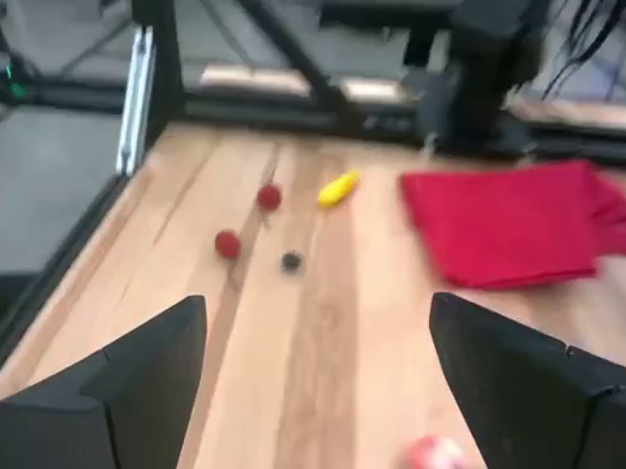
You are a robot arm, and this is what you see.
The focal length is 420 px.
* **finger alignment to the pink ball at (438,444):** Right by 8 cm / down by 13 cm.
* **the red berry at (227,241) offset left or right:** Left by 5 cm.
* **the red berry at (227,241) observed depth:** 35 cm.
* **the pink ball at (438,444) z distance from camera:** 23 cm.
